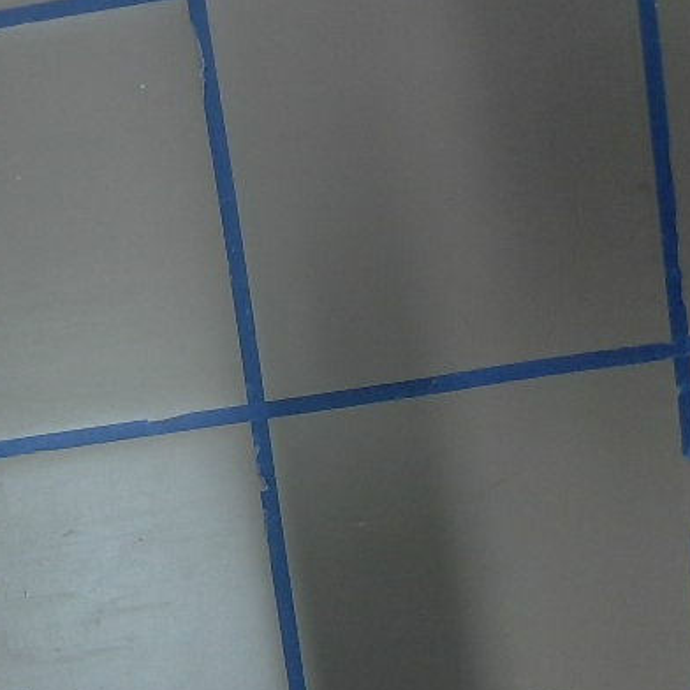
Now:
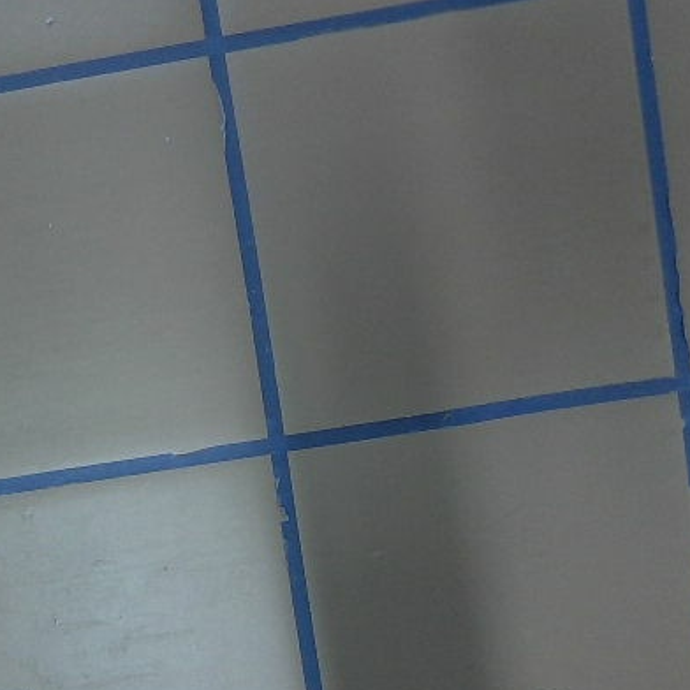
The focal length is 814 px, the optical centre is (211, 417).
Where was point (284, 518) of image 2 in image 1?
[264, 487]
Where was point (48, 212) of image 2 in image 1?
[16, 163]
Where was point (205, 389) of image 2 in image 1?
[182, 353]
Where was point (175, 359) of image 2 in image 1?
[150, 321]
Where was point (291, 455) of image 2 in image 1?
[272, 422]
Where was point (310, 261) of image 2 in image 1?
[293, 218]
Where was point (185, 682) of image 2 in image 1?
[161, 656]
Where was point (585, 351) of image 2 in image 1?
[578, 315]
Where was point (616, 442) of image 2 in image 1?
[609, 410]
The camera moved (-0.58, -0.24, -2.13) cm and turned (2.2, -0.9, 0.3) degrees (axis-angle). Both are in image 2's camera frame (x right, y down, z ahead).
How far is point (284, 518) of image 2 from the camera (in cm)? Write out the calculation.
Same point in image 1: (264, 487)
Lens distortion: small
Corrected for the turn = (264, 487) rotated by (-2.2, 0.9, -0.3) degrees = (278, 518)
Shift in x = 278 − 284 = -6 px, too small to triangulate
Depth ≈ 49.3 cm
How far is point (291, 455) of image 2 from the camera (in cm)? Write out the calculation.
Same point in image 1: (272, 422)
Lens distortion: small
Corrected for the turn = (272, 422) rotated by (-2.2, 0.9, -0.3) degrees = (285, 453)
Shift in x = 285 − 291 = -6 px, too small to triangulate
Depth ≈ 49.1 cm
